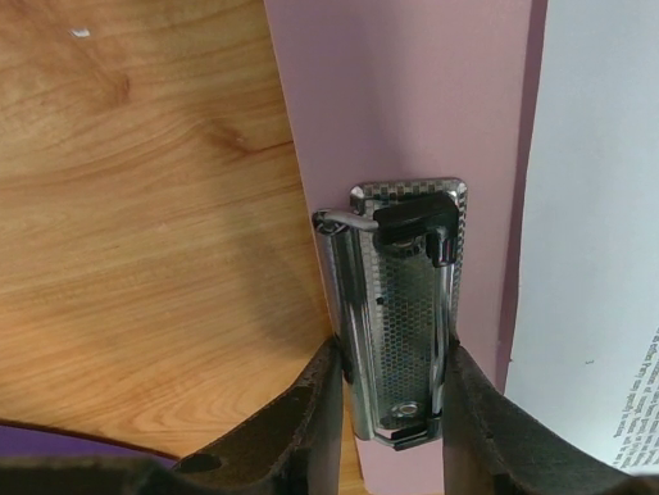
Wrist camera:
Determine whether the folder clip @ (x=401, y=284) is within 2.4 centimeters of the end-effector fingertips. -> No
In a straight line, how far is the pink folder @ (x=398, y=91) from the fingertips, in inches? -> 3.0 inches
